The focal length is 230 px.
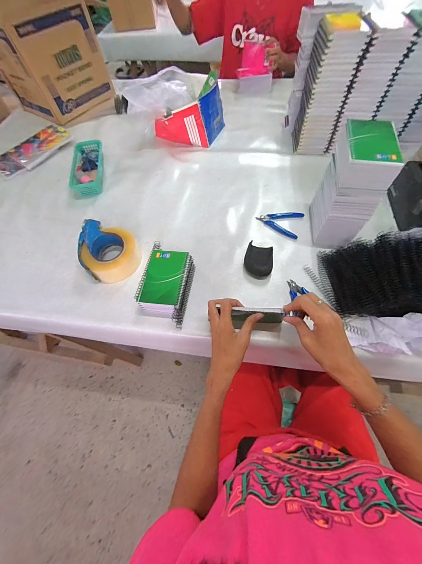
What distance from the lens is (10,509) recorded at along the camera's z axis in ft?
2.800

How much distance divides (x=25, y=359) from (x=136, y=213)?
99.6 cm

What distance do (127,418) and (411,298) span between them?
1147 mm

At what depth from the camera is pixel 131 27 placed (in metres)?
1.337

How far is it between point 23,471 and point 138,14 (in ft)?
7.619

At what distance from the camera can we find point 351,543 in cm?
18.1

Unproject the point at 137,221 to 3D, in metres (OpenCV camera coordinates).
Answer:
(-0.197, -0.162, 0.621)

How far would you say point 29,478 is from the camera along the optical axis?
2.976ft

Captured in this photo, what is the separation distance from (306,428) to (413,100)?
861mm

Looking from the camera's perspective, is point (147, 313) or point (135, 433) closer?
point (147, 313)

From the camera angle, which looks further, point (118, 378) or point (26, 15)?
point (118, 378)

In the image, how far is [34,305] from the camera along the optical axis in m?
0.519

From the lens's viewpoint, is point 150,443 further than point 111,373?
No

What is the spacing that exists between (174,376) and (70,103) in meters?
1.185

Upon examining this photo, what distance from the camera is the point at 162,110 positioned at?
2.255 feet

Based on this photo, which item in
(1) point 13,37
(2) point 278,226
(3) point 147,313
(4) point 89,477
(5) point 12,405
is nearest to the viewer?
(3) point 147,313

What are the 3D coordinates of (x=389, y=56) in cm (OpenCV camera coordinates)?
(40.9, -51.7, 53.0)

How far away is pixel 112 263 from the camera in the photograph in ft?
1.722

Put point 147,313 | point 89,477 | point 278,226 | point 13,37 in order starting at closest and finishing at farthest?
1. point 147,313
2. point 278,226
3. point 13,37
4. point 89,477

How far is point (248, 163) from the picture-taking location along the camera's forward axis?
2.362 feet

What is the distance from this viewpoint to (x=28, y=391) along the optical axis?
3.494 feet

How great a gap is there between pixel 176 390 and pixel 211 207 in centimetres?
86.6

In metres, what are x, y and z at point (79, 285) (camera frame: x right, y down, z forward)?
(-0.298, 0.007, 0.526)
